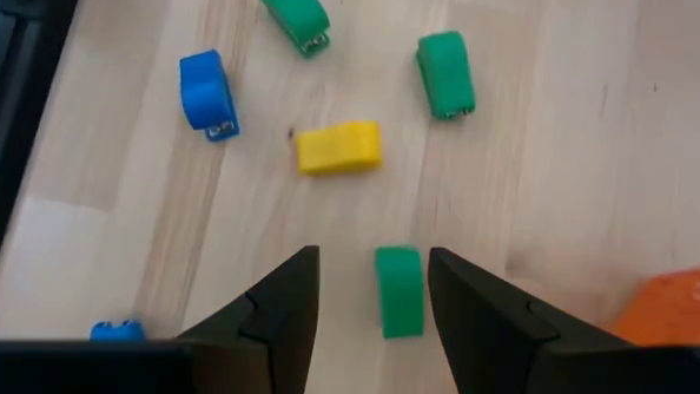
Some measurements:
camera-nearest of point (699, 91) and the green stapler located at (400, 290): the green stapler located at (400, 290)
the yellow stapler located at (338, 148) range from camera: 16.2 centimeters
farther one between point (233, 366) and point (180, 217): point (180, 217)
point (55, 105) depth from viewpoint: 18.4 centimeters
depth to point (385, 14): 19.1 centimeters
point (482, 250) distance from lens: 17.6 centimeters
